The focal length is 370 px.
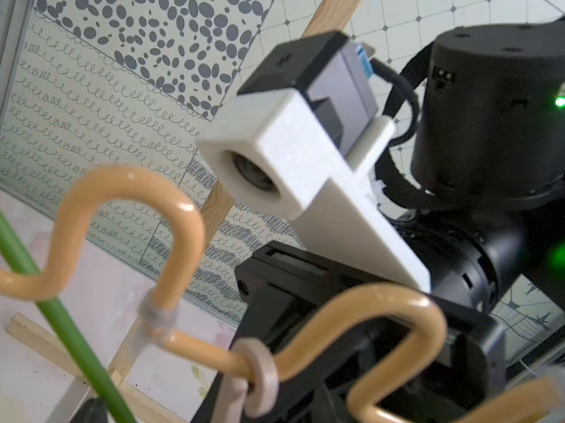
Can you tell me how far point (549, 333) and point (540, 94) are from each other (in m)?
0.734

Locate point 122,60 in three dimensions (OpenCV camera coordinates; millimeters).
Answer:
(-250, -221, 546)

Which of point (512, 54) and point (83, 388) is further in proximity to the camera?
point (83, 388)

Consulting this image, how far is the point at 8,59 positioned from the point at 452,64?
0.640m

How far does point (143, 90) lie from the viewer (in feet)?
1.849

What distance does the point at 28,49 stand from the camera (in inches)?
21.08

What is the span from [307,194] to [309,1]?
0.490 metres

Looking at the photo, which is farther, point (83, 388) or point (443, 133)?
point (83, 388)

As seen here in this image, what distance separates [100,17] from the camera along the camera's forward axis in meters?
0.521

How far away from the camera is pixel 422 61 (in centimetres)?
19.0

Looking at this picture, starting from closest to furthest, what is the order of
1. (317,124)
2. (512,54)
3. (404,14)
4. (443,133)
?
(317,124)
(512,54)
(443,133)
(404,14)

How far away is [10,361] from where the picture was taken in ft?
1.230

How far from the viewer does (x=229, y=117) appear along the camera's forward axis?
11.0 cm

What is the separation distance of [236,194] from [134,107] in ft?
1.719

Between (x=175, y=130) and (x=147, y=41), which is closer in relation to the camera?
(x=147, y=41)

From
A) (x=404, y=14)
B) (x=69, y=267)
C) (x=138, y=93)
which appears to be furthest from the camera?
(x=138, y=93)

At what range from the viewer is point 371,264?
0.145 metres

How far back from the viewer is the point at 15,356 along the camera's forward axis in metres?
0.382

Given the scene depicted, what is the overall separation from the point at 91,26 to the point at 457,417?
2.030 ft

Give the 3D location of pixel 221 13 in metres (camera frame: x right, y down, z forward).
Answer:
(-0.090, -0.264, 0.523)

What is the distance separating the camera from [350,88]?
0.380 feet

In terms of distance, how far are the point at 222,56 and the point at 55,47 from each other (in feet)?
0.885

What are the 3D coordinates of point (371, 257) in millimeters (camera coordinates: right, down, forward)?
(29, 15, 141)
